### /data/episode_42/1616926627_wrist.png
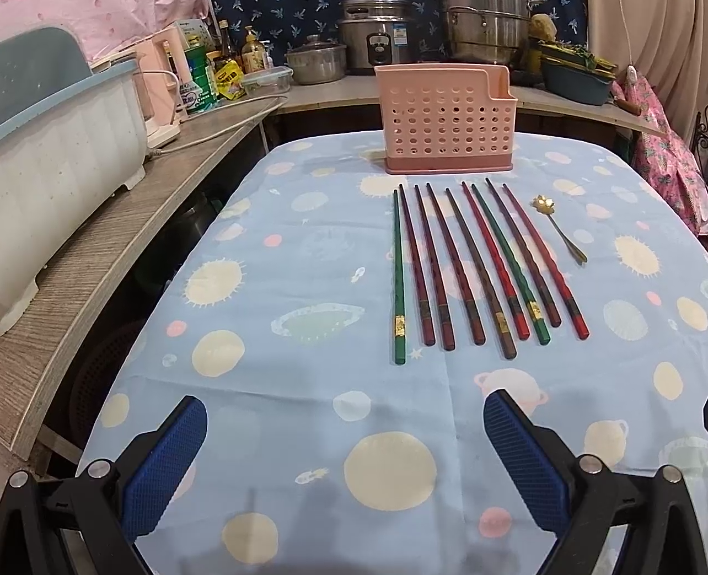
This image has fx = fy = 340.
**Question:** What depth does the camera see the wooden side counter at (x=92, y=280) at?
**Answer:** 9.5 inches

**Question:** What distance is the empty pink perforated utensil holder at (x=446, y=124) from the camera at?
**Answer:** 15.2 inches

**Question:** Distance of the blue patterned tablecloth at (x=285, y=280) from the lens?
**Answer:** 12.1 inches

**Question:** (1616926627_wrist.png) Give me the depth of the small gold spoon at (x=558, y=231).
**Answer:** 12.4 inches

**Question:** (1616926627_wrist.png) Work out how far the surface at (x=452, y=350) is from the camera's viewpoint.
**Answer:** 9.2 inches

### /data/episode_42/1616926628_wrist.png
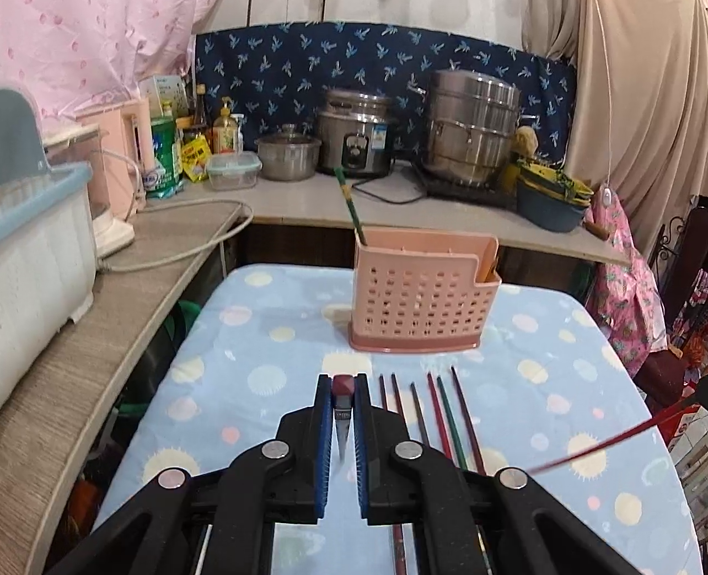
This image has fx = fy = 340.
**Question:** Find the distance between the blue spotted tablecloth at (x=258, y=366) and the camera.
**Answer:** 15.5 inches

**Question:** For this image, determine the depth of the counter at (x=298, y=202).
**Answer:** 30.6 inches

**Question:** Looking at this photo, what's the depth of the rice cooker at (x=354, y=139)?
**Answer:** 35.0 inches

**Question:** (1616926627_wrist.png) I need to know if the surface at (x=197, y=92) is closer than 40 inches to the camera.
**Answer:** yes

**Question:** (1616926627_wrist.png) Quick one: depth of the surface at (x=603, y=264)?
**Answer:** 10.7 inches

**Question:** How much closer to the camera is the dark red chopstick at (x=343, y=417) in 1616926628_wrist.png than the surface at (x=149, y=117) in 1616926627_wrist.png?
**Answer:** 16.0 inches

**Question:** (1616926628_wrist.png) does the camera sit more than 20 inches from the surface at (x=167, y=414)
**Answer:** no

